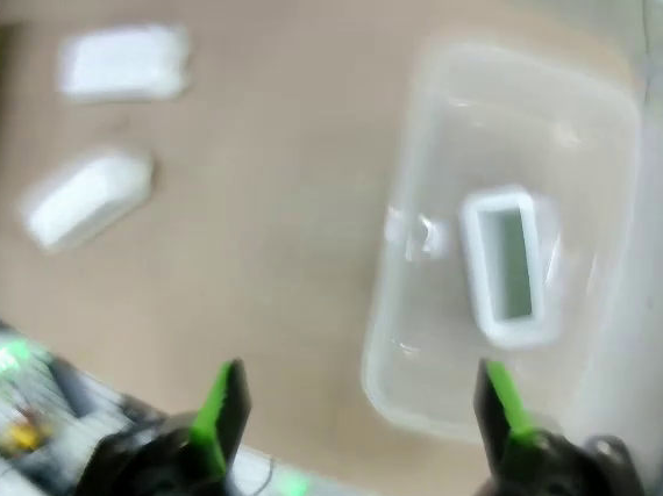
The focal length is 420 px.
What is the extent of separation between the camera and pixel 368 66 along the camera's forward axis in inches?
16.22

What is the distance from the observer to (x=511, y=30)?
384 mm

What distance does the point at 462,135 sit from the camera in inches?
16.06

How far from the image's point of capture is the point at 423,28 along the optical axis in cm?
39.8

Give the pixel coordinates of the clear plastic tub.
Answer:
(580, 112)

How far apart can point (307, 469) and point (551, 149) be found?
1.540ft

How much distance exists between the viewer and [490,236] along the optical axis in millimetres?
379

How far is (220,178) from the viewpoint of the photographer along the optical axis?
450 millimetres

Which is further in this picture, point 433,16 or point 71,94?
point 71,94

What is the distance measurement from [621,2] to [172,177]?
4.210 ft

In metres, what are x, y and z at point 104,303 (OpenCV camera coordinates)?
(-0.299, 0.073, 0.495)

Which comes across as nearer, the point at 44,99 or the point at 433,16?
the point at 433,16

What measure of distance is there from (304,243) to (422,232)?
0.124 meters

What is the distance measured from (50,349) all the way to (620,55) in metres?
0.857

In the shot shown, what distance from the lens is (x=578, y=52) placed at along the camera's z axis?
0.374 m

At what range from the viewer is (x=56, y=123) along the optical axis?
479 millimetres

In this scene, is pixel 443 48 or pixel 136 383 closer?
pixel 443 48

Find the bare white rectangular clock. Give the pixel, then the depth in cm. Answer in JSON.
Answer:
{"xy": [508, 266], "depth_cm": 37.3}

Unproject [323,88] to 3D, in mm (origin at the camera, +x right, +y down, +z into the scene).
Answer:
(-8, -167, 422)
